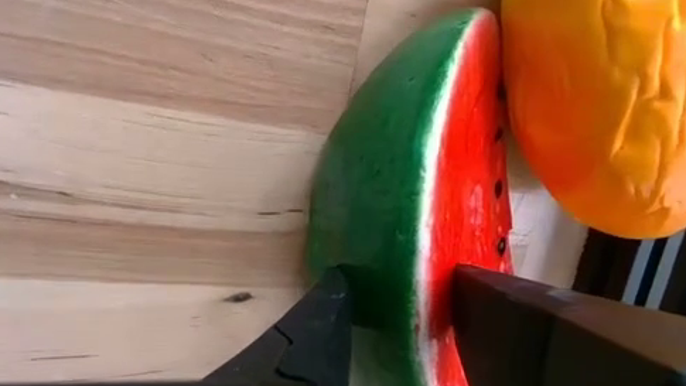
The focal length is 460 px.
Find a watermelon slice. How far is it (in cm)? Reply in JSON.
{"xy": [409, 201], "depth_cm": 9.4}
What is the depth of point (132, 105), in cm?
10.4
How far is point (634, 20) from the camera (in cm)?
9.7
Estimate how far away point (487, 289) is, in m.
0.085
